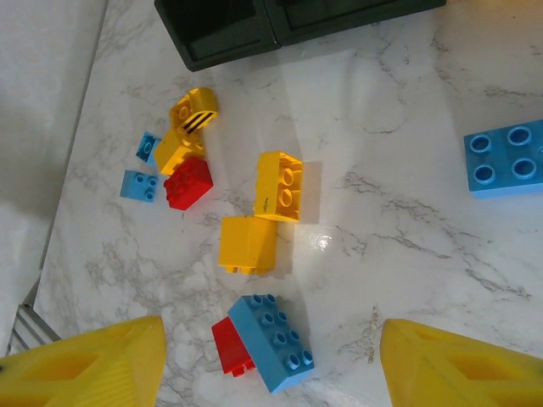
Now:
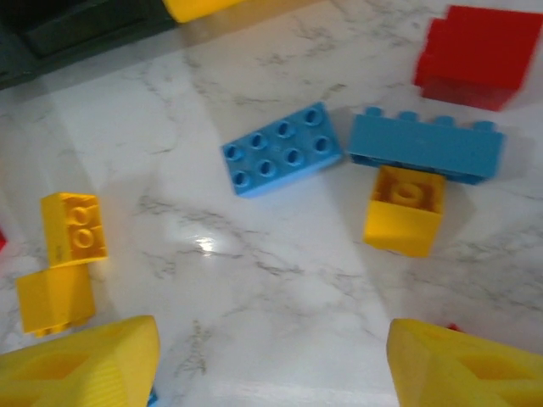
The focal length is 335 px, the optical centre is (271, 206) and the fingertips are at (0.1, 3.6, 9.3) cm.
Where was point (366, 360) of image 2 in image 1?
out of view
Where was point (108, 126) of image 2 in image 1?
[329, 100]
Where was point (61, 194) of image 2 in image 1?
[280, 153]
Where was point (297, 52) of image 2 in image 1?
out of view
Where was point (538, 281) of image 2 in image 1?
out of view
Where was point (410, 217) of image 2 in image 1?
out of view
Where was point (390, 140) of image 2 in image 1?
out of view
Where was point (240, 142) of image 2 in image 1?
[492, 135]
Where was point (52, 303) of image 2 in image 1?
[247, 246]
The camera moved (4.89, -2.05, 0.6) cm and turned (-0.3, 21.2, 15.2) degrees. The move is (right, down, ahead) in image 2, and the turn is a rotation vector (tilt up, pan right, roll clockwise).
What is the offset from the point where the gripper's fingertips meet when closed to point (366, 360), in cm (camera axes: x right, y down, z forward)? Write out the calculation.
Same point in image 1: out of view, so can't triangulate
Depth by eye ≈ 18.0 cm
Right of the camera = (x - centre x) * depth / focal length = (366 - 271) * 18.0 / 335 = 5.1 cm
Down from the camera = (y - centre y) * depth / focal length = (360 - 206) * 18.0 / 335 = 8.3 cm
From the fingertips = (right, down, depth) - fingertips = (5.1, 8.3, 18.0) - (0.1, 3.6, 9.3) = (5.0, 4.7, 8.7) cm
Between the fingers? no
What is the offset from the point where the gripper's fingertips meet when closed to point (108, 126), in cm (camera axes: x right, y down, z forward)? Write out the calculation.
Same point in image 1: (329, 100)
Lens distortion: small
Corrected for the turn = (329, 100) rotated by (0.3, -21.2, -15.2) degrees = (174, 101)
Disparity in x = 174 - 108 = 66 px
Pixels from centre = 174 - 271 = -97 px
Depth = (focal length * move right - pixels from centre * move ahead) / disparity = (335 * 4.89 - (-97) * 0.6) / 66 = (1638.15 - (-58.2)) / 66 = 1696.35 / 66 = 25.7 cm
Right of the camera ≈ -12.7 cm
Down from the camera ≈ -6.2 cm
From the fingertips = (right, down, depth) - fingertips = (-12.7, -6.2, 25.7) - (0.1, 3.6, 9.3) = (-12.8, -9.8, 16.4) cm
Between the fingers? no
